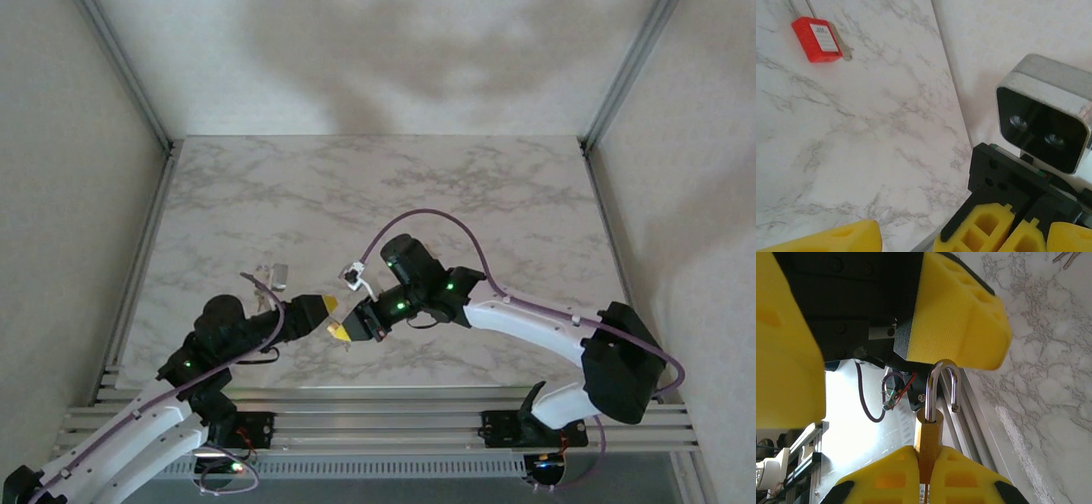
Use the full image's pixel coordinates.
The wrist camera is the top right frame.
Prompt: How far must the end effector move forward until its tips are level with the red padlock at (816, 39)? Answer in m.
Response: 0.246 metres

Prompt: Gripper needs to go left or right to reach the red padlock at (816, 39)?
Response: left

